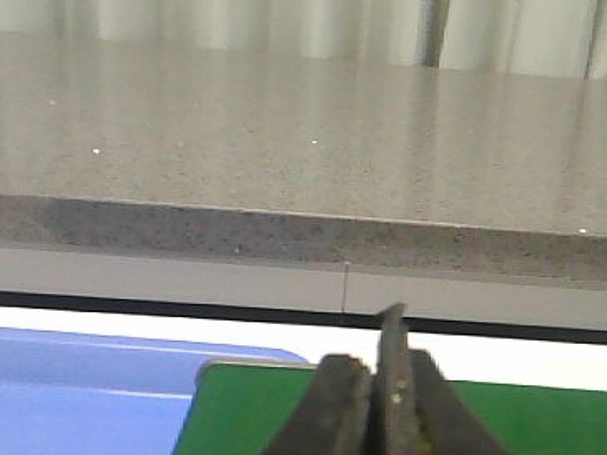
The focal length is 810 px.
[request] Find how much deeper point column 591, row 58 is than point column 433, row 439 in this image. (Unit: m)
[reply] Around 1.045 meters.
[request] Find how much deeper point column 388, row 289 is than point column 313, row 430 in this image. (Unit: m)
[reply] Around 0.537 meters.
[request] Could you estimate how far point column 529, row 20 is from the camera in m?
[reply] Around 1.109 meters.
